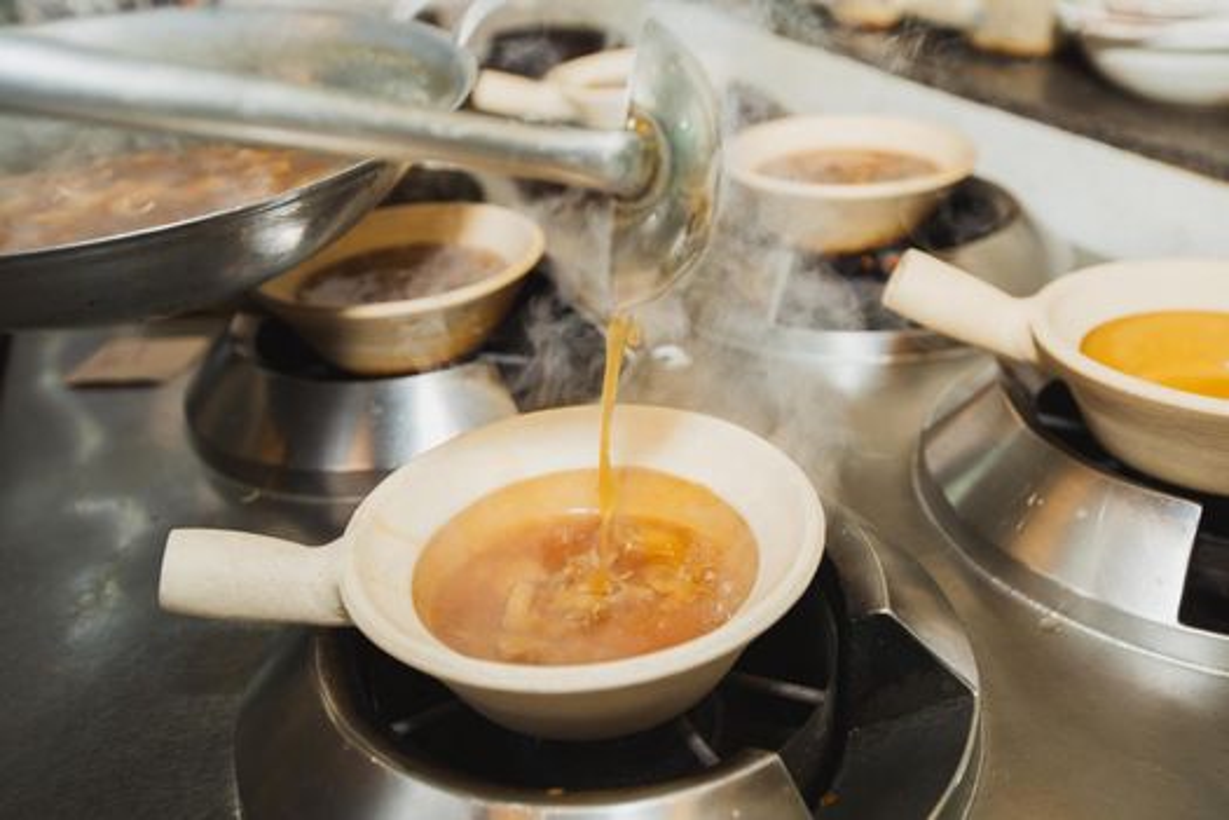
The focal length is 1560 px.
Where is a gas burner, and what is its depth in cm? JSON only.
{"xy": [373, 418], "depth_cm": 85.6}
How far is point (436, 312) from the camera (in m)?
0.85
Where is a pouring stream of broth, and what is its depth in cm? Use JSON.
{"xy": [609, 394], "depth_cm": 69.5}
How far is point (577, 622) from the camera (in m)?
0.65
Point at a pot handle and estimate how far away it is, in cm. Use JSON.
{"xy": [251, 577], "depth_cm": 64.4}
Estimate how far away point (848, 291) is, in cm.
98.5
